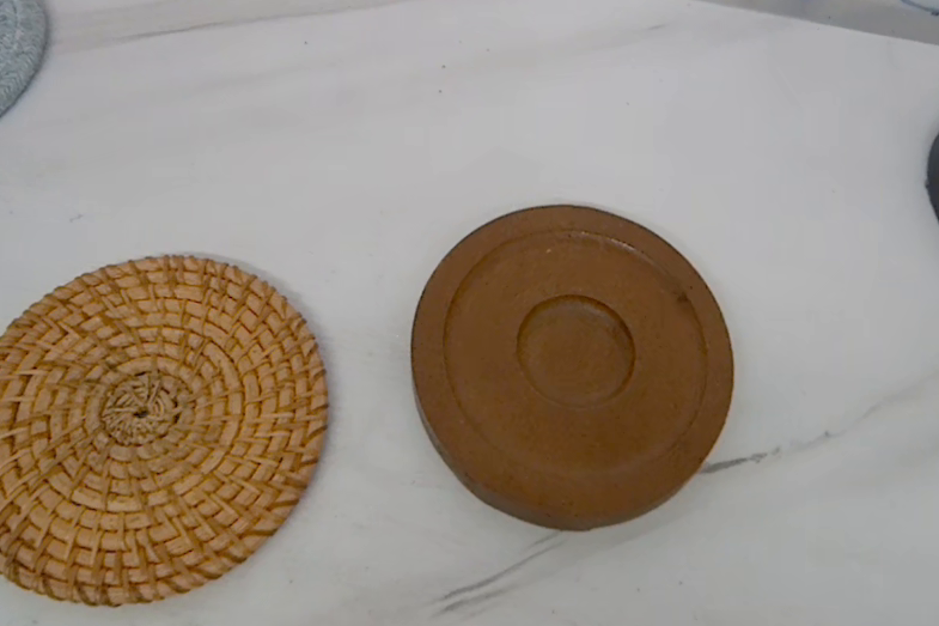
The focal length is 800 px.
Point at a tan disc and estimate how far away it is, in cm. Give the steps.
Location: (141, 418)
Edges: (109, 605), (171, 256)
Size in the image = √((171 − 109)² + (605 − 256)²) = 354 px
Actual size ≈ 10.6 cm
Depth = focal length × actual size / size in the image = 800 × 10.6 / 354 = 24.0 cm
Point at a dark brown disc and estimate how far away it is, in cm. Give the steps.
Location: (572, 363)
Edges: (533, 209), (611, 522)
Size in the image = √((611 − 533)² + (522 − 209)²) = 323 px
Actual size ≈ 10.9 cm
Depth = focal length × actual size / size in the image = 800 × 10.9 / 323 = 27.0 cm
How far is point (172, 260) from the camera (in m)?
0.271
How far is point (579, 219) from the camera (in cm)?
29.3
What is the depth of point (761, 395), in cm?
28.1
